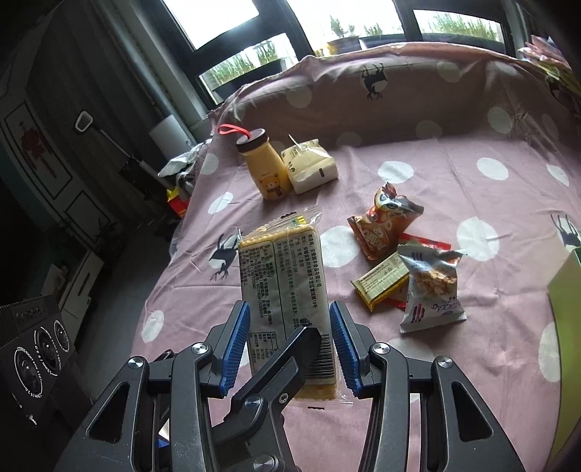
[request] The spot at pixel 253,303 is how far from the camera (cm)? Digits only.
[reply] 12.4
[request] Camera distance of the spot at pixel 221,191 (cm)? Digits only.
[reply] 54.4
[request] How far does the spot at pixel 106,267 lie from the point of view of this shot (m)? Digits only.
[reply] 1.522
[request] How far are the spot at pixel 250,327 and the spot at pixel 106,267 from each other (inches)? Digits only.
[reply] 84.6
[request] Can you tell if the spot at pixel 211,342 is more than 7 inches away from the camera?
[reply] Nope.
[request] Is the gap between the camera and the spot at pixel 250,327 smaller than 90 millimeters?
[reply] Nope.
